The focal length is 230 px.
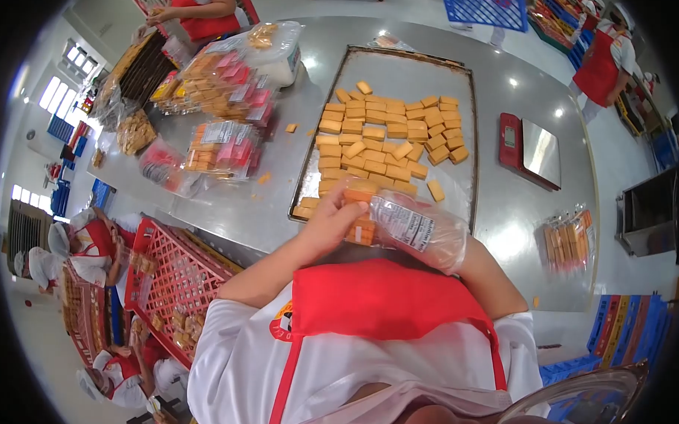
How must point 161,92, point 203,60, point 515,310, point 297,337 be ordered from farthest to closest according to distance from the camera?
point 161,92
point 203,60
point 515,310
point 297,337

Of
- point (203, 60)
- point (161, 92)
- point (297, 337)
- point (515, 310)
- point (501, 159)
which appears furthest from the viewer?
point (161, 92)

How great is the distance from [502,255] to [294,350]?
1.373ft

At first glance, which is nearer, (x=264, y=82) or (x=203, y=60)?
(x=203, y=60)

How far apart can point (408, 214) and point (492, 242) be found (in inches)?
10.58

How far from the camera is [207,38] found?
663 millimetres

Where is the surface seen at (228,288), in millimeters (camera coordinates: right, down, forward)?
(-177, 120, 315)

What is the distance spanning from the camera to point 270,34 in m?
0.38

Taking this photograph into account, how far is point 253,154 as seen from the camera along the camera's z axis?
0.46 m

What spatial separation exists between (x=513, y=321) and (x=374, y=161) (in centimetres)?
34.6

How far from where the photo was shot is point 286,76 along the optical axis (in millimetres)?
461

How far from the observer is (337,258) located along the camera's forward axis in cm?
48.4

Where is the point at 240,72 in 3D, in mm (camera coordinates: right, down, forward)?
(-187, -260, 338)

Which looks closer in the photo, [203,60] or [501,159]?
[203,60]

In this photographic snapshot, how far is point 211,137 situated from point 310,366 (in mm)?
424

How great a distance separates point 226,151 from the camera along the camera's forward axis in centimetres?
39.2

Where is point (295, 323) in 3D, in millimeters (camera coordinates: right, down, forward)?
(-46, 115, 212)

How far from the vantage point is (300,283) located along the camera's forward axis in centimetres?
26.0

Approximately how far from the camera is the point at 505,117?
1.362 feet

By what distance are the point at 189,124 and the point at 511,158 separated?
3.105ft

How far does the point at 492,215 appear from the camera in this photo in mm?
395

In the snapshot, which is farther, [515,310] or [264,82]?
[264,82]

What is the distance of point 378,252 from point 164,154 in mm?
517
